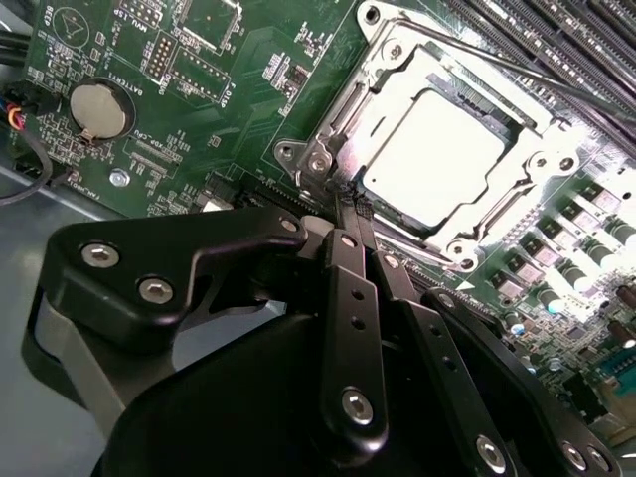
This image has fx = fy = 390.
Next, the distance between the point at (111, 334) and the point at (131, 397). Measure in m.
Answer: ~0.012 m
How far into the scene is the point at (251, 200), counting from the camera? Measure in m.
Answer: ~0.152 m
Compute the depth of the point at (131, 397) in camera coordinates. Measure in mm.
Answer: ~63 mm
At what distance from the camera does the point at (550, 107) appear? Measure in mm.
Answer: ~142 mm
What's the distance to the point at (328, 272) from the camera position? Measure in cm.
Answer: ~9.9 cm
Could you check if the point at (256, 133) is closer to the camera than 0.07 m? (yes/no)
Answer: no
